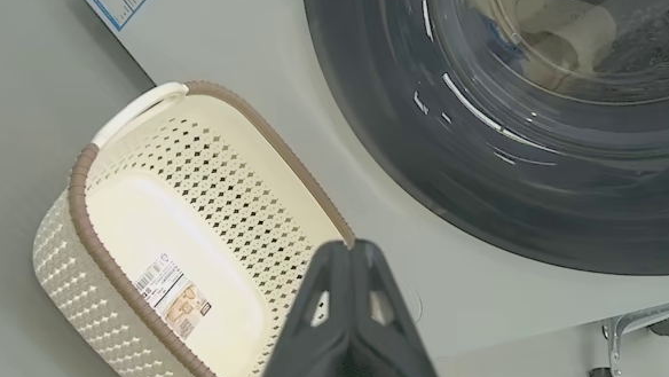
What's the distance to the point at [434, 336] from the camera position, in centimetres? 63.3 cm
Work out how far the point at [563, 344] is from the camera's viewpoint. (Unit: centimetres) 124.6 cm
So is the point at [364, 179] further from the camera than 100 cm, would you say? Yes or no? no
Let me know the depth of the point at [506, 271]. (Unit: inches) 21.7 in
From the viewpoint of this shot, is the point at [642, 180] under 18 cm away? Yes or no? no
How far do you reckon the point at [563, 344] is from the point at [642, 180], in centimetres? 91.5 cm
